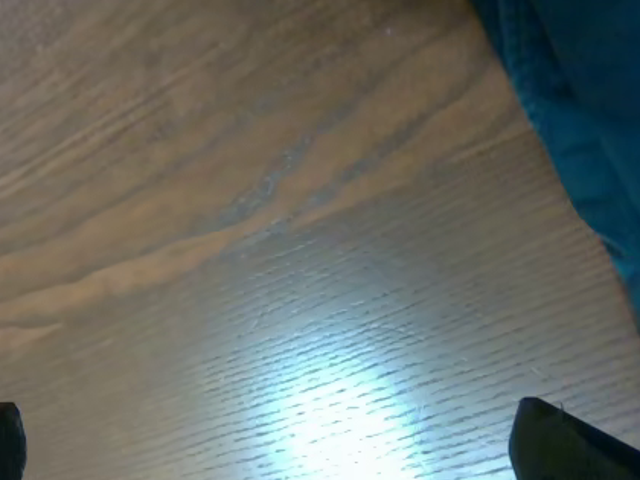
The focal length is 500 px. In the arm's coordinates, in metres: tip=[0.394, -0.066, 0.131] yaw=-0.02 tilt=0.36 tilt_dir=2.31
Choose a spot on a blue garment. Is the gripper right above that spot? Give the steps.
Blue garment: at (628, 58)
Where the gripper would land: (342, 286)
Gap right in the picture ≈ 0.099 m
Gap up in the picture ≈ 0.092 m
Picture right, in the arm's axes = (cos(yaw), sin(yaw)) = (cos(-0.02), sin(-0.02)) = (1.000, -0.020)
Picture up, in the arm's axes = (-sin(yaw), cos(yaw)) = (0.020, 1.000)
Move = gap right * picture right + gap up * picture up = 0.099 * (1.000, -0.020) + 0.092 * (0.020, 1.000) = (0.101, 0.090) m
New position = tip + move = (0.394, -0.066) + (0.101, 0.090) = (0.495, 0.024) m
Length of the move = sqrt(0.101^2 + 0.090^2) = 0.135 m
Lined up (within 0.02 m)? 0.135 >= 0.02, so no
